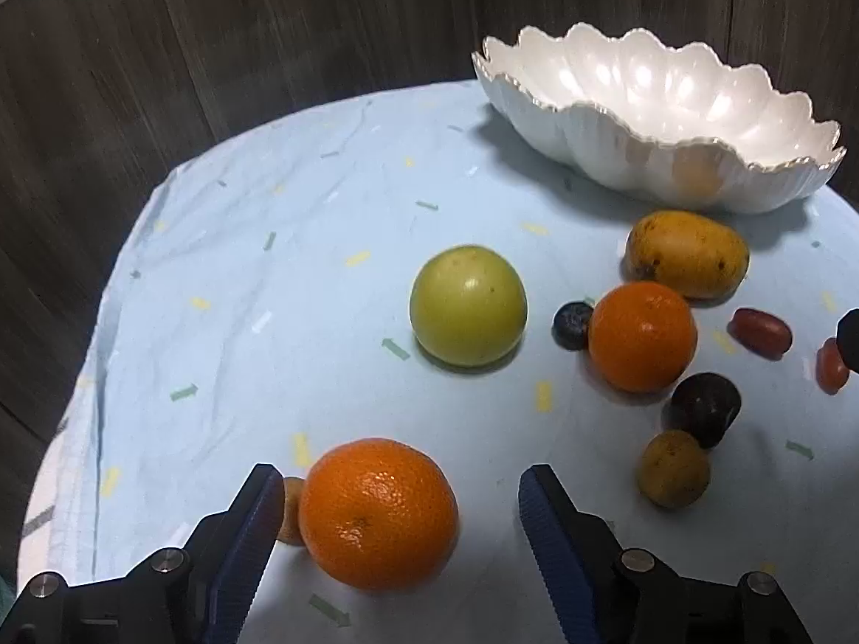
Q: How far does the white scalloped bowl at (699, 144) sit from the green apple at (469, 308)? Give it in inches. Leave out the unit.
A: 5.5
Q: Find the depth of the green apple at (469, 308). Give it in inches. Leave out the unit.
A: 6.5
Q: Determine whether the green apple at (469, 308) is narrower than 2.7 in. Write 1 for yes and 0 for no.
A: 1
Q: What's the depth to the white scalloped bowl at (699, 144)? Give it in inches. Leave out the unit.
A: 6.3
